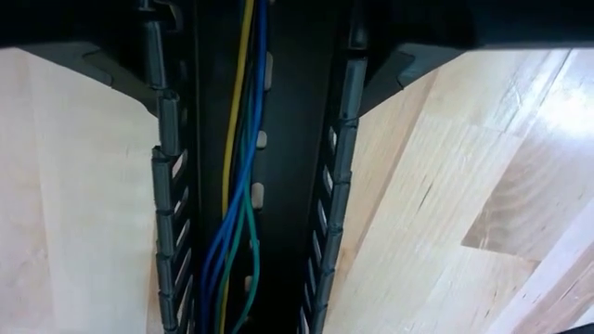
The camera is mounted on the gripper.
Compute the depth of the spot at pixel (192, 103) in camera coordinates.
10 cm
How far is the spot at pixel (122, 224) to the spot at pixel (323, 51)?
9 cm
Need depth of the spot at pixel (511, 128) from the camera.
10 cm
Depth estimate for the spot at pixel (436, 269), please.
12 cm
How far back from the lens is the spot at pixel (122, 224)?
11 cm
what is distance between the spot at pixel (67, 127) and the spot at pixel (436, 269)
14 cm
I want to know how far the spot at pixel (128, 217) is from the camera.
11 cm
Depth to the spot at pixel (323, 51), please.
9 cm
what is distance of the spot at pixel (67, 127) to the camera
9 cm
